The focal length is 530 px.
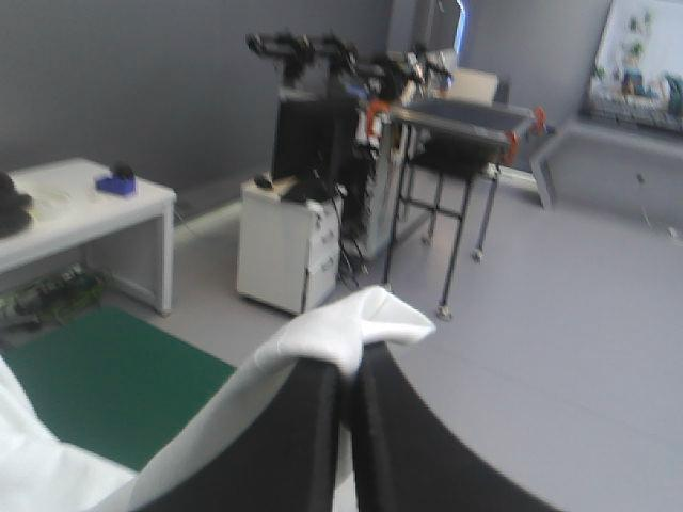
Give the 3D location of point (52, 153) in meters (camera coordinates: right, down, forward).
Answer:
(-1.283, -0.349, 2.374)

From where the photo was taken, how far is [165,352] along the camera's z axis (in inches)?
40.84

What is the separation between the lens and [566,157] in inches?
187.90

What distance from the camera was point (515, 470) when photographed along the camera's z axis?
1.894 m

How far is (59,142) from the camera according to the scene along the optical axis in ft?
7.832

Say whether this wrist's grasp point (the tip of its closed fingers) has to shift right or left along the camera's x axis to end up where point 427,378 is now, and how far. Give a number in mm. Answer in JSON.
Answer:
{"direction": "right", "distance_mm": 378}

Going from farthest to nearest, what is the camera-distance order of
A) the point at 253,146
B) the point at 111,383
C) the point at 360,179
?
the point at 253,146 > the point at 360,179 > the point at 111,383

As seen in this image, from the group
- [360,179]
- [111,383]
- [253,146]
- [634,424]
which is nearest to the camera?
[111,383]

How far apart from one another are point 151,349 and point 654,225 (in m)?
4.835

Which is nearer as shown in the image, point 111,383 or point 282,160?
point 111,383

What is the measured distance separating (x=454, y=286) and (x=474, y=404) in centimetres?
103.8

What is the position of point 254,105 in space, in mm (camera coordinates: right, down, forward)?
(-600, -881, 3686)

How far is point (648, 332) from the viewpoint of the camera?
2.980m

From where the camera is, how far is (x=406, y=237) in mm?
3763

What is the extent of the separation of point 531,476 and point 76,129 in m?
2.385

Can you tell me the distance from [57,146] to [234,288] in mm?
1077

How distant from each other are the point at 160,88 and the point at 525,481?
2501mm

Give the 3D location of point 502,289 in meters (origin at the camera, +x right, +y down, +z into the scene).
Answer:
(0.977, 0.354, 3.197)

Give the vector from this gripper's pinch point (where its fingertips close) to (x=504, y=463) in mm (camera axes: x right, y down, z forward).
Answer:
(589, 807, 1797)

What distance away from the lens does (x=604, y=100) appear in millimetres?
4805

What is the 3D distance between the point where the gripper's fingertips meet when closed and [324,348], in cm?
2.4

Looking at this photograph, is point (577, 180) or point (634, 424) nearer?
point (634, 424)

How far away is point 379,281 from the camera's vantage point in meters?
3.125

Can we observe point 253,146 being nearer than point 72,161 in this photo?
No

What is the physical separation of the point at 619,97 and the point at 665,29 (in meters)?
0.626

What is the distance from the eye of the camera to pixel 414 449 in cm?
7.4

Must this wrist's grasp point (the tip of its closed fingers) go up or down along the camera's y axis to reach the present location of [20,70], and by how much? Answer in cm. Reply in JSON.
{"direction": "up", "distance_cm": 67.5}
